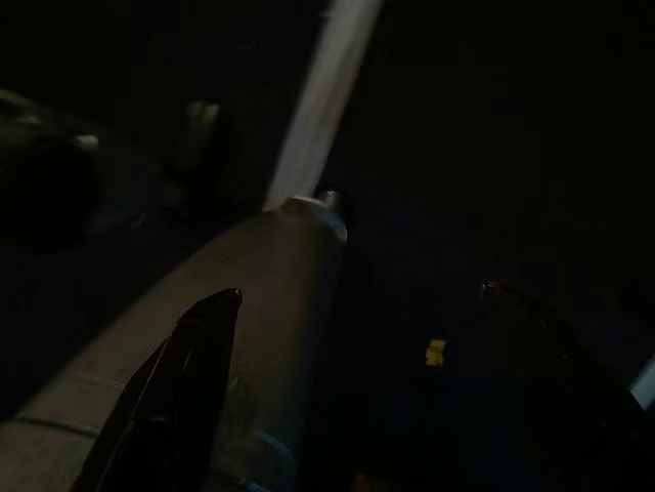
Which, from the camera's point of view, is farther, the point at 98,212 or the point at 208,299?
the point at 98,212

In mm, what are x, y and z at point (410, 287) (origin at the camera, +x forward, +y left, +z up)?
(621, -124, -68)

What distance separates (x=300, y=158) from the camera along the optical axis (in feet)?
1.95

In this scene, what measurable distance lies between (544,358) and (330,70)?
0.55 m

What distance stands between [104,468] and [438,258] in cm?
57.9

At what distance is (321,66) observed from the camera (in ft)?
1.87

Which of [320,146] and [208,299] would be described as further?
[320,146]

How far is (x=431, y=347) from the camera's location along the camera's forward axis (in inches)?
25.16

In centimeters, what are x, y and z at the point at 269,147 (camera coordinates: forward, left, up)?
(60.0, 8.4, 13.6)

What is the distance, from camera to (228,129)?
1.962 ft

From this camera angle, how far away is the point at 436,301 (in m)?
0.62

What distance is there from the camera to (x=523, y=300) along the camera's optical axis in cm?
9.6

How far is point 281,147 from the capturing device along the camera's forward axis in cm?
59.8

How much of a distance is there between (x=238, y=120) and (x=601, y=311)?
0.59 m

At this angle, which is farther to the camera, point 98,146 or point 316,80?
point 316,80

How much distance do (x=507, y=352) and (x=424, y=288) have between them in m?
0.53

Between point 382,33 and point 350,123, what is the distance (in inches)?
4.94

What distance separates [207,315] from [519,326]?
71 mm

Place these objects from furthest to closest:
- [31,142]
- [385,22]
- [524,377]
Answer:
[385,22]
[31,142]
[524,377]

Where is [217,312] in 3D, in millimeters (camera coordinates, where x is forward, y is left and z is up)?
(100, 26, -17)

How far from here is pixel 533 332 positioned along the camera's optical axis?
8.9cm

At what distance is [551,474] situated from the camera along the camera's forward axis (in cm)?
7.6

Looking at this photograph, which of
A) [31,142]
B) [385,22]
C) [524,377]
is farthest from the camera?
[385,22]
